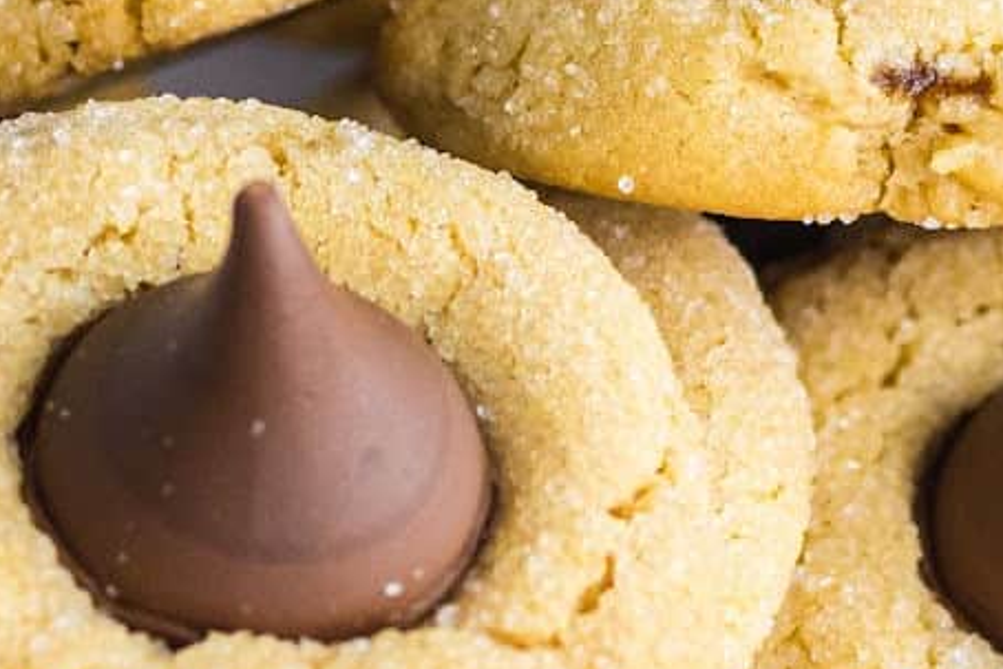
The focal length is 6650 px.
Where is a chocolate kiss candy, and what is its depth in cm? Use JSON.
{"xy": [261, 449], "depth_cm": 30.3}
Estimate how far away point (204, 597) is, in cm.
30.6
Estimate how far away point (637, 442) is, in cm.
31.4
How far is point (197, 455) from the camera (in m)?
0.305
